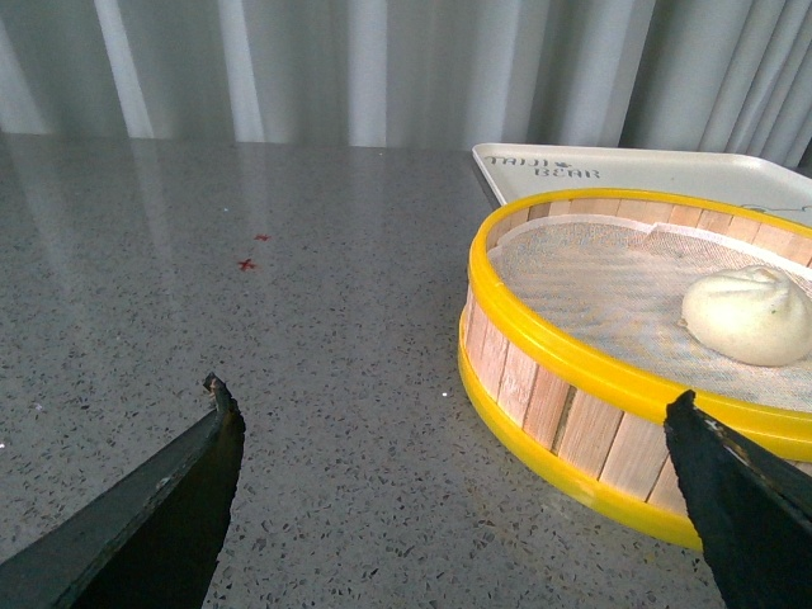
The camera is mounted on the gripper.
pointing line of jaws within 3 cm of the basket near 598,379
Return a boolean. False
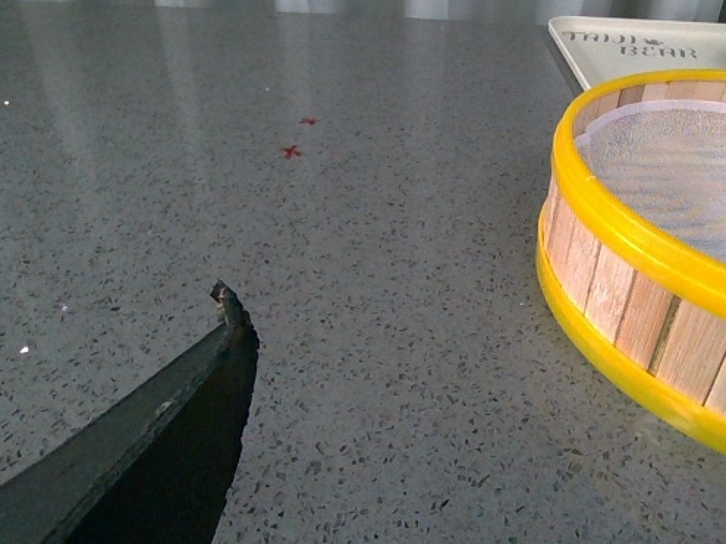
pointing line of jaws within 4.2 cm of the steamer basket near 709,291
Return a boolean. False
